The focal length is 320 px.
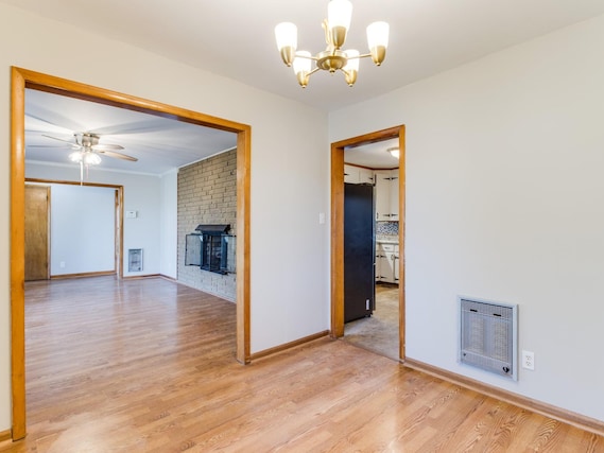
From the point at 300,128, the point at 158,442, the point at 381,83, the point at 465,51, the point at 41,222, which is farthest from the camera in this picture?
the point at 41,222

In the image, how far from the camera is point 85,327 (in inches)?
158

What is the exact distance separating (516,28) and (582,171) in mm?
1017

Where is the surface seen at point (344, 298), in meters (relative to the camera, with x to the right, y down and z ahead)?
(0.55, 0.92, 4.07)

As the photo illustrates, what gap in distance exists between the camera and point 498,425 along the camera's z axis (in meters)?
1.98

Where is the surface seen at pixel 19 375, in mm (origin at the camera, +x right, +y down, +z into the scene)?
(-1635, 862, 1915)

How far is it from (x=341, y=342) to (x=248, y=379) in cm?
121

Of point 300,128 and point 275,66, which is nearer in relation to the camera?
point 275,66

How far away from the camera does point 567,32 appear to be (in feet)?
6.58

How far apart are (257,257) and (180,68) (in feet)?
5.63

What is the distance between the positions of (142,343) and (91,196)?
19.4 ft

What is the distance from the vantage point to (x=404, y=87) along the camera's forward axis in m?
2.90

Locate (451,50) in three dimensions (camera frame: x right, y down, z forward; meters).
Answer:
(1.10, -1.29, 2.31)

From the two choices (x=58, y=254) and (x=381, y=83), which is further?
(x=58, y=254)

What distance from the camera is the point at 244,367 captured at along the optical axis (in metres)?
2.87

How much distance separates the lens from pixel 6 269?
190 cm

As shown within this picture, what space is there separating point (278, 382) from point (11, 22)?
2.94 m

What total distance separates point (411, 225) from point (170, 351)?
2.65m

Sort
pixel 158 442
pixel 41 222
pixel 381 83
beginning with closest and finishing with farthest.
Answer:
pixel 158 442
pixel 381 83
pixel 41 222

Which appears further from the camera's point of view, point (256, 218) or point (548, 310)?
point (256, 218)

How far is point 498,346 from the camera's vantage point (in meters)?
2.31

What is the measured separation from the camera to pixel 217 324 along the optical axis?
13.5ft

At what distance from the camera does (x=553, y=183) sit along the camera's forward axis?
2.08 metres
